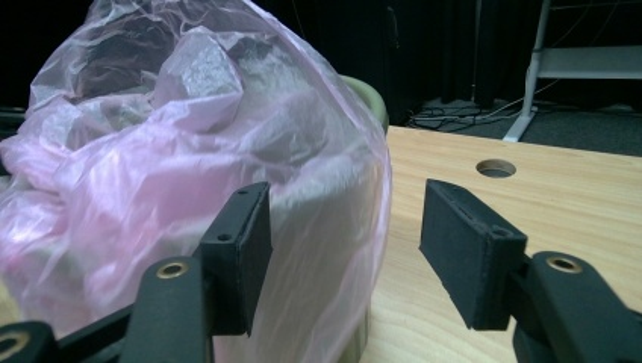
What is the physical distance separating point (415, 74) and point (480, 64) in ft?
1.299

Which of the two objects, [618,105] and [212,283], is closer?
[212,283]

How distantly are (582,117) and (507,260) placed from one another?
7.372 ft

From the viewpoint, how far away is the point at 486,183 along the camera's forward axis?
42.7 cm

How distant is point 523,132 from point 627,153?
0.426 metres

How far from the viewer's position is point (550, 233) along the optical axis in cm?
34.1

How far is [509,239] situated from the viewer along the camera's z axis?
0.069m

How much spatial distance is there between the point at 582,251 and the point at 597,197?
97 millimetres

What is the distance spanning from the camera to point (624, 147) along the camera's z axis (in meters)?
1.505

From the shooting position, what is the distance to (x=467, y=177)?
447 mm

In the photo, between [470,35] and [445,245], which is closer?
[445,245]

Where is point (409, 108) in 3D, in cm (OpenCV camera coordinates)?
(55.7, -45.8, 205.3)

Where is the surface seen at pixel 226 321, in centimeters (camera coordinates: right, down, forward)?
(-1.9, 2.9, 6.7)

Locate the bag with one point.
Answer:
[188, 152]

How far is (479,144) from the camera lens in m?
0.514

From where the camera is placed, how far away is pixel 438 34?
2.043 m

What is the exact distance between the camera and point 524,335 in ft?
0.220
